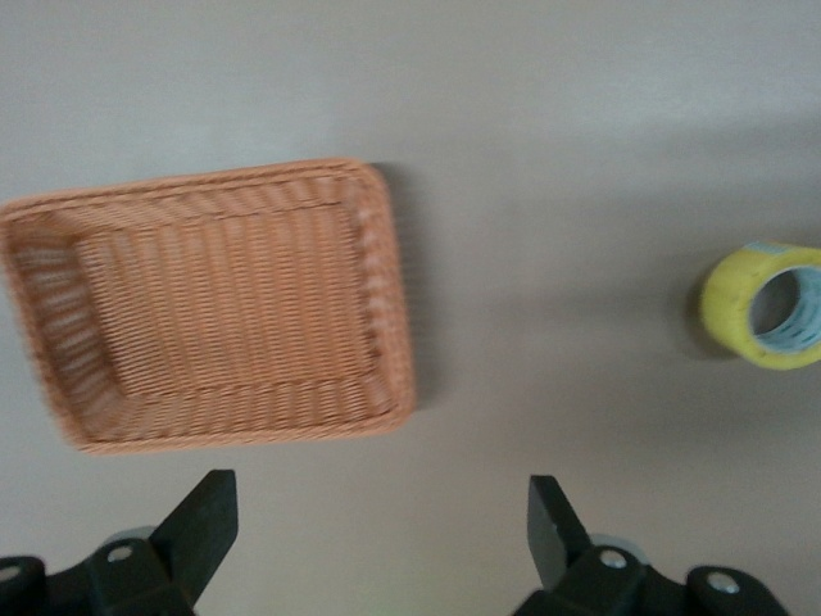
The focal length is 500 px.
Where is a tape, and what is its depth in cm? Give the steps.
Pixel: (788, 347)
Endpoints: (760, 243), (760, 365)
Apparent size = 365 - 243 = 122 px
True size ≈ 11.0 cm
Distance from the camera = focal length · true size / apparent size = 500 · 11.0 / 122 = 45.1 cm
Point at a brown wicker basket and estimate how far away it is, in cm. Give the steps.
Pixel: (212, 308)
Endpoints: (27, 334), (400, 290)
Apparent size = √((400 - 27)² + (334 - 290)²) = 376 px
True size ≈ 34.4 cm
Distance from the camera = focal length · true size / apparent size = 500 · 34.4 / 376 = 45.7 cm
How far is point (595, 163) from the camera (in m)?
0.453
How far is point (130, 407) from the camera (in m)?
0.515
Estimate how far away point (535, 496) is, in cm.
14.0
